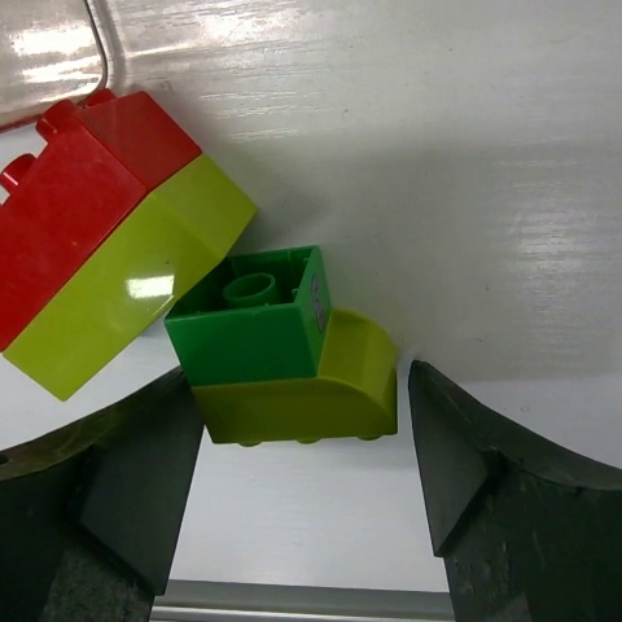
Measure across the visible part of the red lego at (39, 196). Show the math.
Actual size ~ 2.4 cm
Endpoints: (8, 165), (93, 250)
Size in the image = sqrt((93 - 8)**2 + (250 - 165)**2) = 120 px
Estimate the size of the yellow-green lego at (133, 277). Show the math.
Actual size ~ 6.9 cm
Endpoints: (33, 378), (230, 181)
Size in the image = sqrt((230 - 33)**2 + (378 - 181)**2) = 279 px
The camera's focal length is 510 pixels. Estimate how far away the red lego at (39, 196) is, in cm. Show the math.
Depth = focal length * actual size / size in the image = 510 * 2.4 / 120 = 10.2 cm
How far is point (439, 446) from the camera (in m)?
0.109
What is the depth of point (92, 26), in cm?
11.2
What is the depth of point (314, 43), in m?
0.108
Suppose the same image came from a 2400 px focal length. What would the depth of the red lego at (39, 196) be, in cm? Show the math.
Depth = focal length * actual size / size in the image = 2400 * 2.4 / 120 = 48.0 cm
